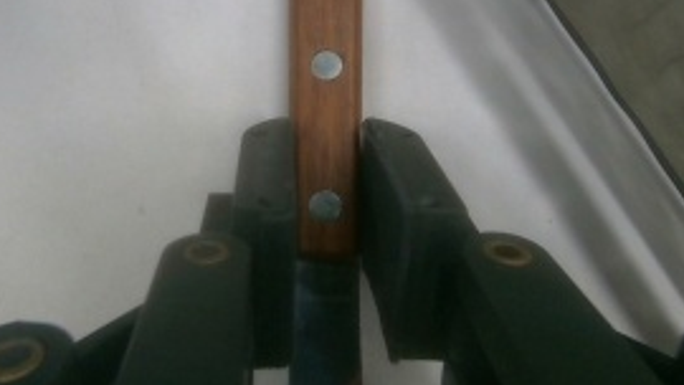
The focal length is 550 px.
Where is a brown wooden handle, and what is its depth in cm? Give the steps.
Location: (320, 183)
Edge pixels: (292, 40), (361, 40)
Size in pixels = 361 - 292 = 69 px
Actual size ≈ 1.1 cm
Depth = focal length · actual size / size in pixels = 550 · 1.1 / 69 = 8.8 cm
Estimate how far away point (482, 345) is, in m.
0.059
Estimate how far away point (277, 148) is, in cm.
8.7
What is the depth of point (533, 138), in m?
0.113
